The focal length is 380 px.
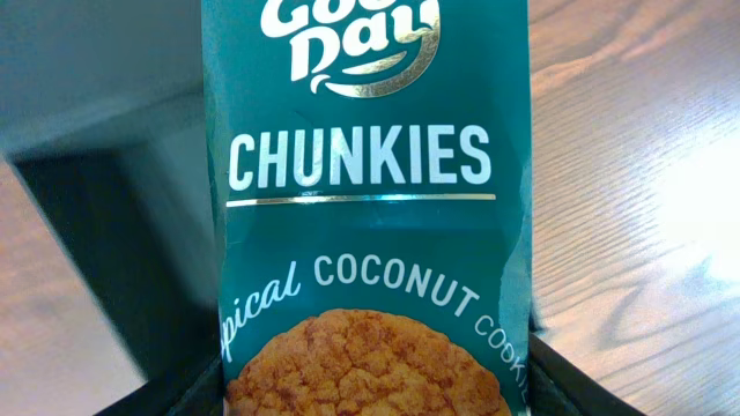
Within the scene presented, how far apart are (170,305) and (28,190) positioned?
0.094 m

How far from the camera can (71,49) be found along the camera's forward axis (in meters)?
0.151

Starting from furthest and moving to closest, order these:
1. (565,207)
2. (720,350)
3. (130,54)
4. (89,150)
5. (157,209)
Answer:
(720,350), (565,207), (157,209), (89,150), (130,54)

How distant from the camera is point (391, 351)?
6.6 centimetres

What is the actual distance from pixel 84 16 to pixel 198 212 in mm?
115

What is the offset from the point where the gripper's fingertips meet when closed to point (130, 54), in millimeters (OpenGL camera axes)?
(-97, 96, -55)

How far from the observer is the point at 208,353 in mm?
74

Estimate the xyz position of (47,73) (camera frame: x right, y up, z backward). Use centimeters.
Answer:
(-13.0, 5.4, -14.9)

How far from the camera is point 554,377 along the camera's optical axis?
2.60 inches

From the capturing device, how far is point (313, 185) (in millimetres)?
70

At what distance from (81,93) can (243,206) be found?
0.415 feet

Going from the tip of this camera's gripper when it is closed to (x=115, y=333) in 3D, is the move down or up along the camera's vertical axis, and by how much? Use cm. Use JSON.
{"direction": "down", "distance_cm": 2.2}

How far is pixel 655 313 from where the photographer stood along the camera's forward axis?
1.031 ft

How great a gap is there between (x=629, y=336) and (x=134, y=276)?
0.369 m

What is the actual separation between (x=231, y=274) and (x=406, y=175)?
38 millimetres

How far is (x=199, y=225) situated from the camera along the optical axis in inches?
9.29

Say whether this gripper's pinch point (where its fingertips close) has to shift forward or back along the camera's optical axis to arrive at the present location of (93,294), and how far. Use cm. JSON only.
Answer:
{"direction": "forward", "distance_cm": 6.7}

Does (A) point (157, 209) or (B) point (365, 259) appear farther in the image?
(A) point (157, 209)

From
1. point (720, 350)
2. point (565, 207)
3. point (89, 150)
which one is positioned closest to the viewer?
point (89, 150)

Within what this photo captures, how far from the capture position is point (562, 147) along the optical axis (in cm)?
27.1

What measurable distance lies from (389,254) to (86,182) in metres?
0.187

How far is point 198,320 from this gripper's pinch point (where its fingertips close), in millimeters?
185

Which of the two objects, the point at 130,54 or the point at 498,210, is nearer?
the point at 498,210

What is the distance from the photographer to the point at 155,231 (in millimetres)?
228

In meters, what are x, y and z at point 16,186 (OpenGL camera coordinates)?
(-0.209, 0.013, -0.218)

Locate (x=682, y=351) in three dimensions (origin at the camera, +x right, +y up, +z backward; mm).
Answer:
(273, -126, -327)
